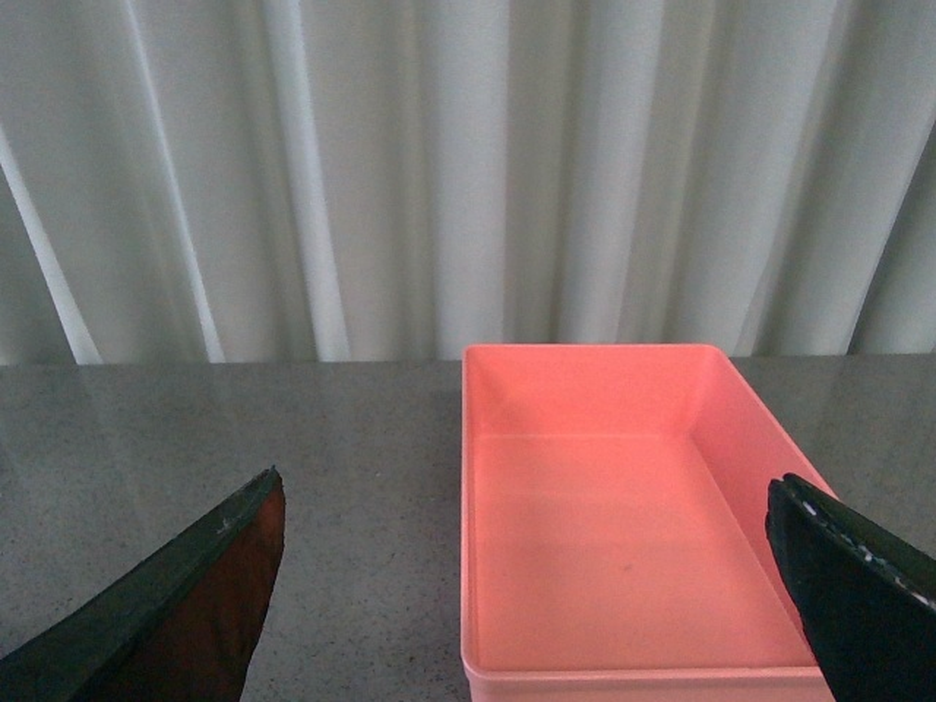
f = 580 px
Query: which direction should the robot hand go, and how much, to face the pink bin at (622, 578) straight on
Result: right: 0.107 m, down: 0.291 m
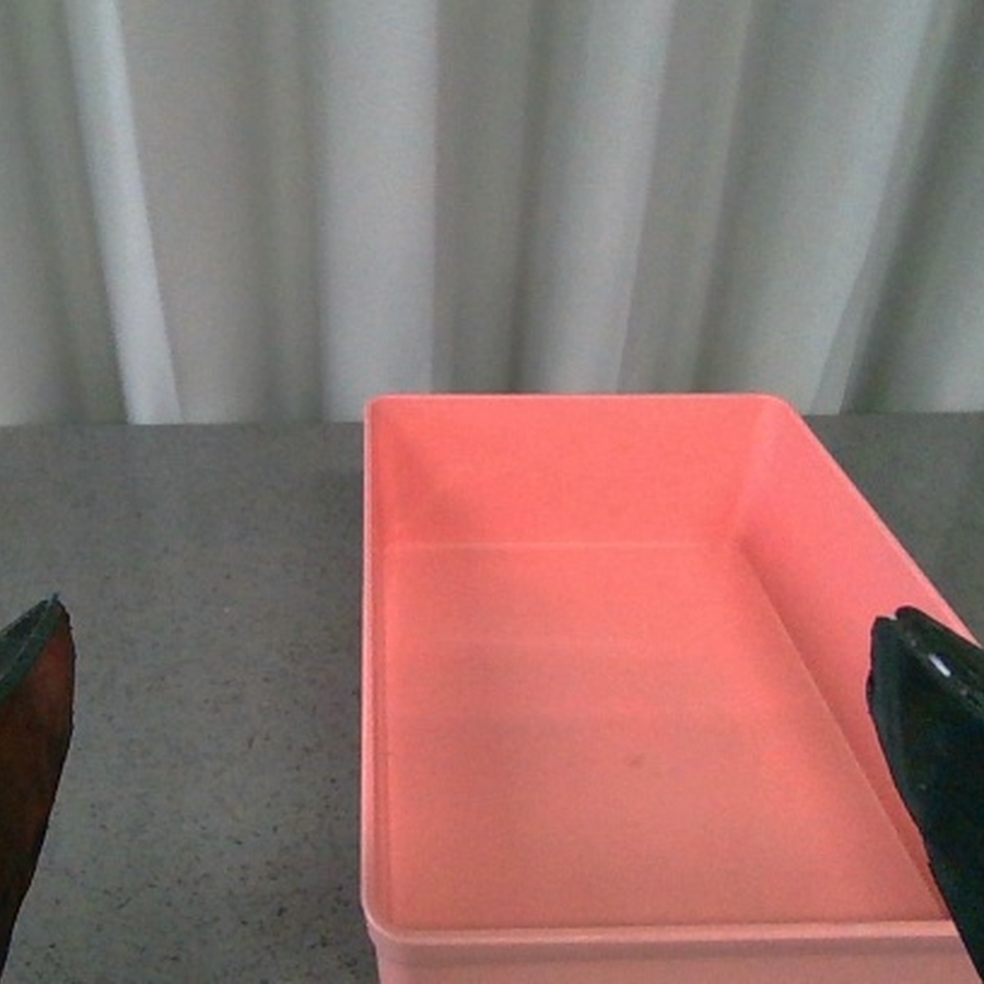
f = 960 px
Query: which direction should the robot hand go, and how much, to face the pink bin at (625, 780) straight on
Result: right: 0.105 m, down: 0.293 m
